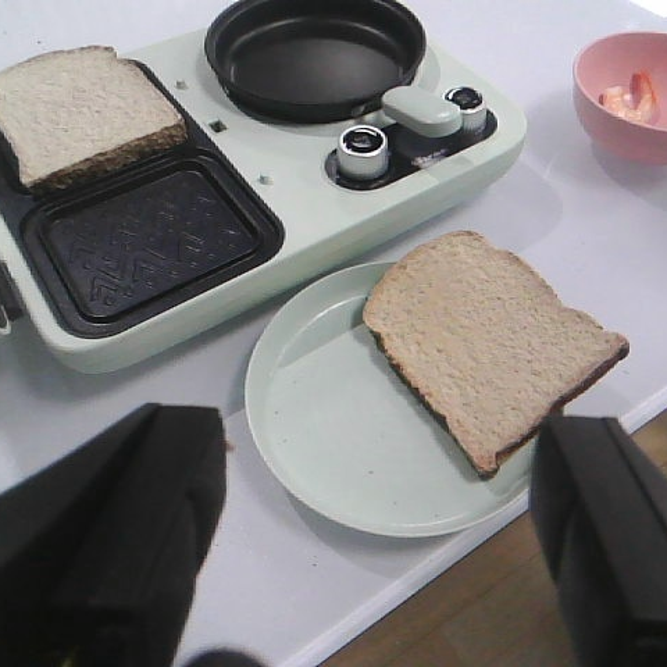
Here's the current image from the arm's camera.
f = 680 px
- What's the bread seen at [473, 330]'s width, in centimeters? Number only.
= 13.3
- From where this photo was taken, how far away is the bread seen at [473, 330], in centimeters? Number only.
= 40.6
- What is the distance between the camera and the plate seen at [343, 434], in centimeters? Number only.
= 39.2
